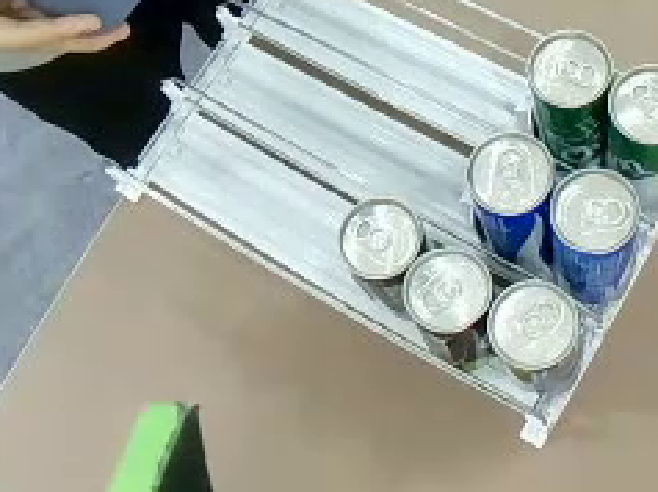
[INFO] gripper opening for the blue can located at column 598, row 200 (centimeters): 4.7
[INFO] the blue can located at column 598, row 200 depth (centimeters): 56.1
